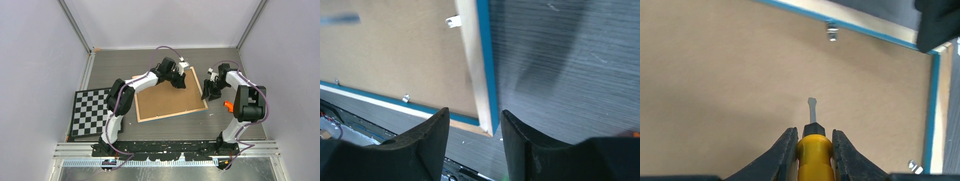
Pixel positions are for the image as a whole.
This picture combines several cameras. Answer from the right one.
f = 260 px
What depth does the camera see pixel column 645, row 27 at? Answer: 201 mm
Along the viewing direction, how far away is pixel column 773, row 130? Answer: 213 mm
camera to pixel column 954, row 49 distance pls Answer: 287 mm
